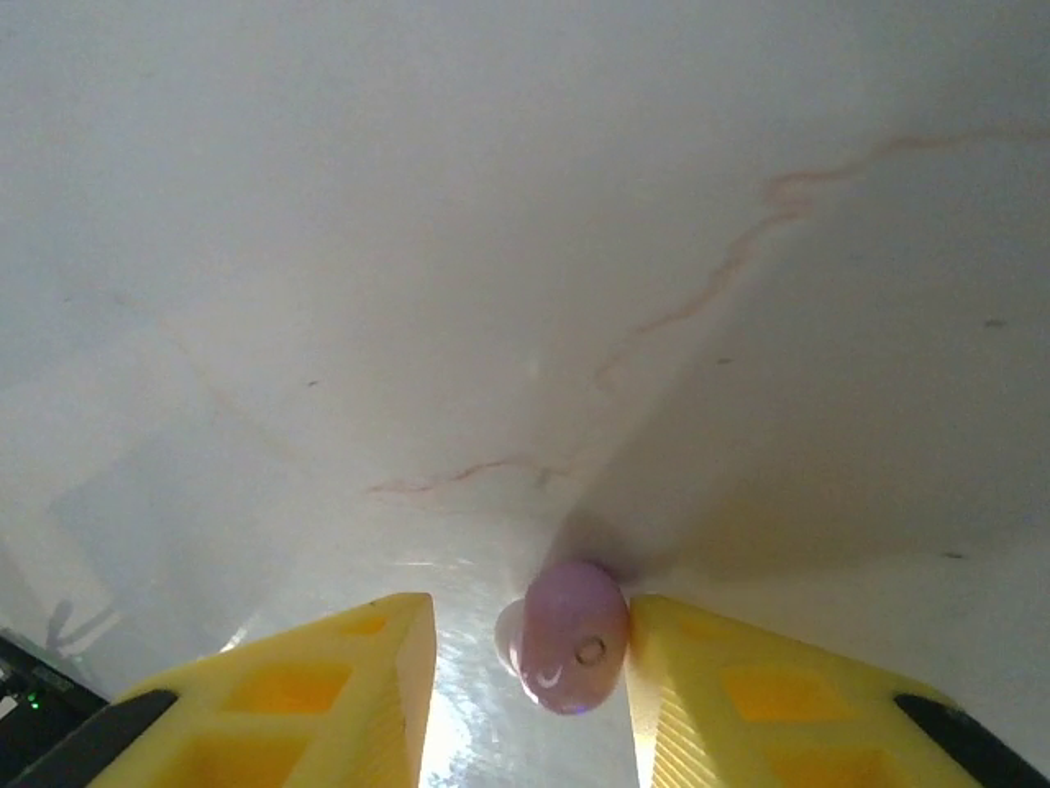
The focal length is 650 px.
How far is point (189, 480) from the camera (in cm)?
14.9
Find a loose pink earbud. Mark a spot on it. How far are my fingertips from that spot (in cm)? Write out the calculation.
Where the fingertips would meet: pixel (531, 624), depth ~ 9.4 cm
Loose pink earbud: pixel (570, 636), depth ~ 8.6 cm
Ahead = object depth - fingertip depth = 8.6 - 9.4 = -0.8 cm
Right of the fingertips ~ 0.5 cm
Down from the fingertips ~ -0.1 cm
Straight-line distance = sqrt(ahead**2 + right**2 + down**2) = sqrt((-0.8)**2 + 0.5**2 + (-0.1)**2) = 0.9 cm
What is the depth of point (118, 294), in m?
0.120
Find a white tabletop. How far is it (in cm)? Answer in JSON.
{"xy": [494, 248], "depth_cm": 7.3}
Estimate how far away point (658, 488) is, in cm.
8.0
